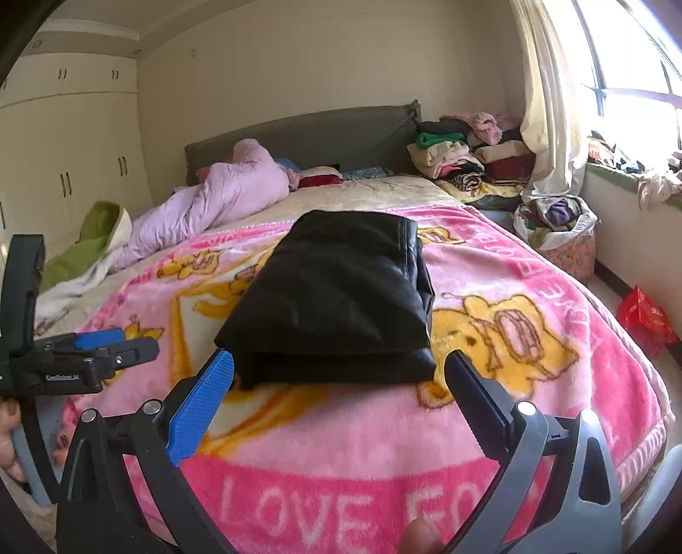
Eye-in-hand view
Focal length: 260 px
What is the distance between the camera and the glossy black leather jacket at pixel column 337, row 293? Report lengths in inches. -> That's 9.4 in.
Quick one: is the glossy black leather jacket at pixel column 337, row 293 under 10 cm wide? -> No
